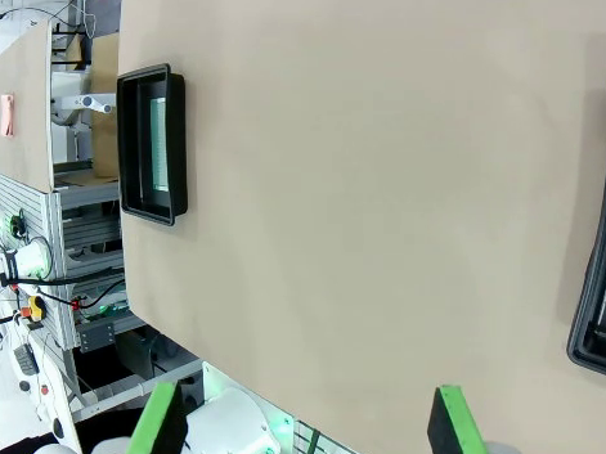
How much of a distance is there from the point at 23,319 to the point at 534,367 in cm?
208.0

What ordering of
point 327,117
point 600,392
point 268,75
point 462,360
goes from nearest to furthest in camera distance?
point 600,392
point 462,360
point 327,117
point 268,75

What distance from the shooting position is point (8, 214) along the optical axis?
189.2cm

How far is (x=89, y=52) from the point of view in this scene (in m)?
2.681

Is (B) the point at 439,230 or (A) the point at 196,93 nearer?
(B) the point at 439,230

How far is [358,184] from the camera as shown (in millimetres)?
377

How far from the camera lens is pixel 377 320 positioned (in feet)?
1.255

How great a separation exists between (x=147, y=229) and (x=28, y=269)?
44.41 inches

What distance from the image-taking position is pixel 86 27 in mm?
2662

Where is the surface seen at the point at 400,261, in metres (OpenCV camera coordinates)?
(0.078, 0.027, 0.360)

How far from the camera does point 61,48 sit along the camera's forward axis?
2723 millimetres

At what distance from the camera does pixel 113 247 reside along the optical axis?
7.275 feet

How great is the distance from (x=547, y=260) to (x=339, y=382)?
0.234 metres

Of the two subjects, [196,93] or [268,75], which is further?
[196,93]

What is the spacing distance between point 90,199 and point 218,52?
131.5 centimetres

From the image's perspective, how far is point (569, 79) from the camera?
25.0cm

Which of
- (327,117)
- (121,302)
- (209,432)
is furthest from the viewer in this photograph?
(121,302)

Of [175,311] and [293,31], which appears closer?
[293,31]

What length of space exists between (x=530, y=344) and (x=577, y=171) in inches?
4.92

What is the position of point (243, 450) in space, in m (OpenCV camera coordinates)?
(-0.096, 0.360, 0.676)

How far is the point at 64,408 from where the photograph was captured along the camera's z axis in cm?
159.5

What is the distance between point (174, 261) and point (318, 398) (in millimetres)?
269

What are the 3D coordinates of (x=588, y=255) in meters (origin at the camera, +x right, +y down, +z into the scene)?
(0.186, 0.015, 0.259)
